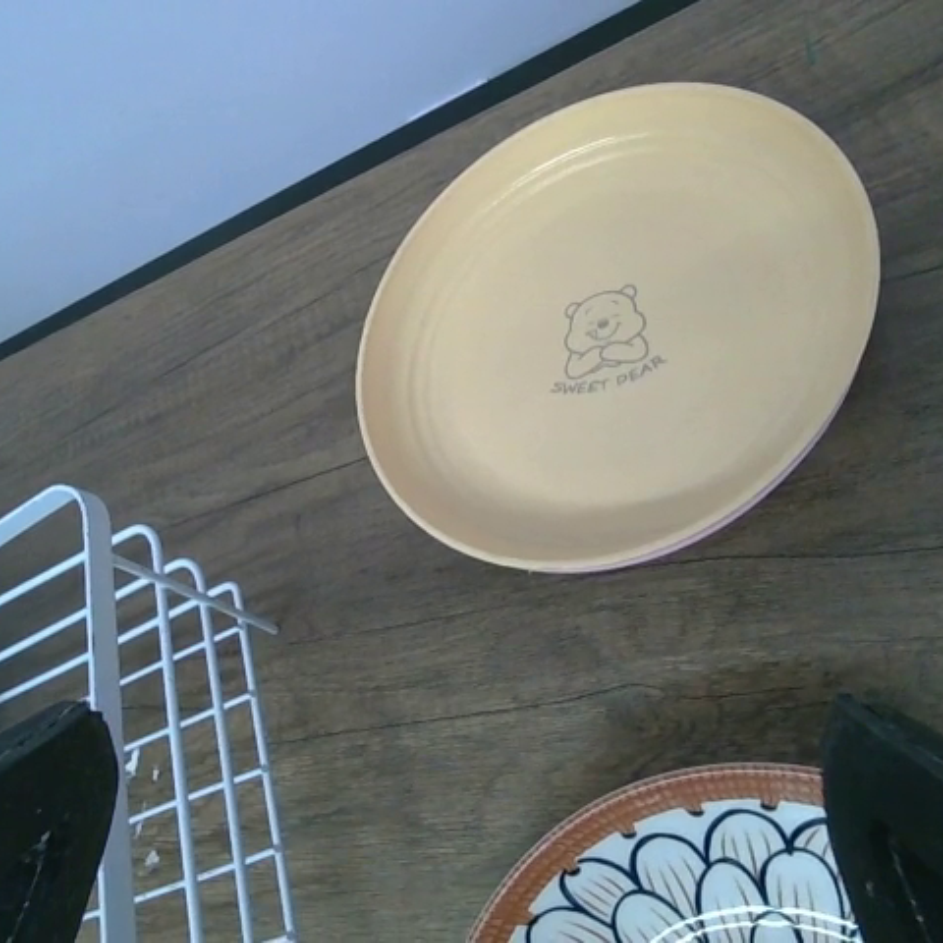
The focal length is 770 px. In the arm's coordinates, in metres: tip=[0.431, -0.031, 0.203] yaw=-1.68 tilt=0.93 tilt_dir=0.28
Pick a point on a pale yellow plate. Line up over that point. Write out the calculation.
Pale yellow plate: pixel (621, 323)
Going straight down, the gripper lands at: (696, 773)
Gap right in the image: about -0.014 m
Gap up in the image: about 0.164 m
Image right, in the arm's axes = (cos(yaw), sin(yaw)) = (cos(-1.68), sin(-1.68)) = (-0.109, -0.994)
Image up, in the arm's axes = (-sin(yaw), cos(yaw)) = (0.994, -0.109)
Move = gap right * image right + gap up * image up = -0.014 * (-0.109, -0.994) + 0.164 * (0.994, -0.109) = (0.165, -0.004) m
Target = tip + move = (0.431, -0.031) + (0.165, -0.004) = (0.596, -0.035) m
Distance to move = sqrt(0.165^2 + (-0.004)^2) = 0.165 m
Lined up already (within 0.02 m)? 0.165 >= 0.02, so no
